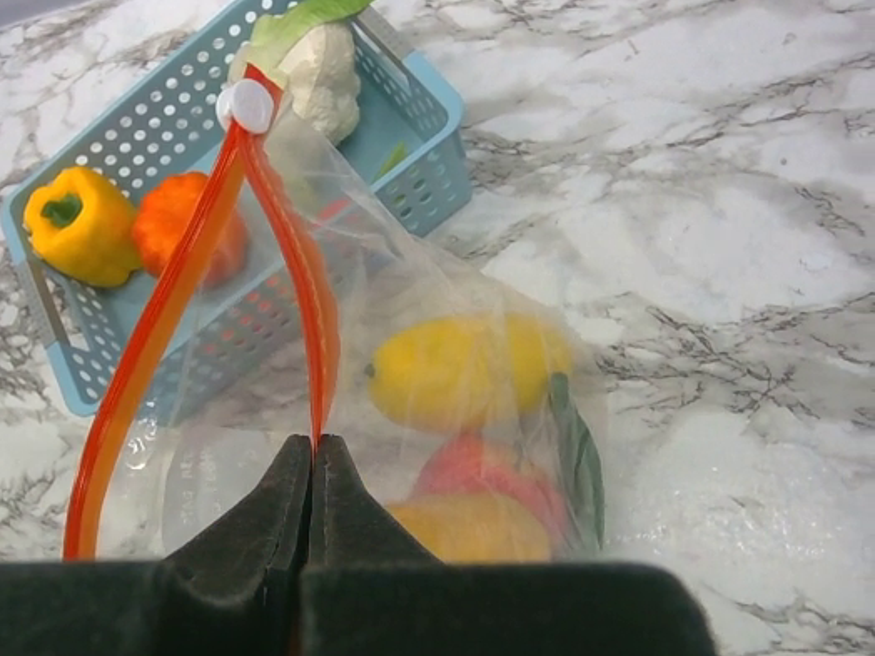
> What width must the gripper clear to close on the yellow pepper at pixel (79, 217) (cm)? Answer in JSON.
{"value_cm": 8.4}
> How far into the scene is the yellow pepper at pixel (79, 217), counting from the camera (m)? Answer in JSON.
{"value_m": 0.456}
